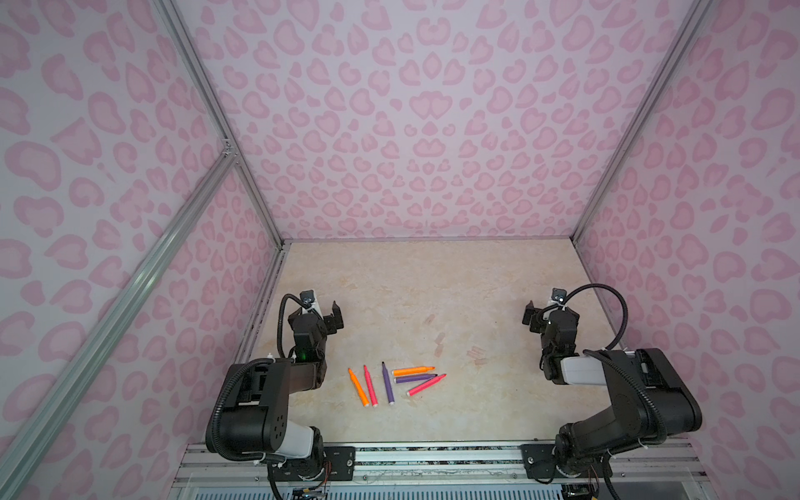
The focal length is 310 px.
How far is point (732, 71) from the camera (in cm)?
66.3
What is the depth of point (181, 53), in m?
0.747
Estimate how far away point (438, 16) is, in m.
0.741
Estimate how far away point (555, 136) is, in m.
0.954
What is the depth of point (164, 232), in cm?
70.4
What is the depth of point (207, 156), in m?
0.864
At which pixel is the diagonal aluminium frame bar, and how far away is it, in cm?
(111, 328), 54.8 cm
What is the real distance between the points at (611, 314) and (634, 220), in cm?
32.1
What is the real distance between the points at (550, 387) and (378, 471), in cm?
50.4
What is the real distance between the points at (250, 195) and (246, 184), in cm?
4.4
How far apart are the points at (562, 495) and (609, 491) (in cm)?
15.4
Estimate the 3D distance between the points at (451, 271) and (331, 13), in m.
0.804
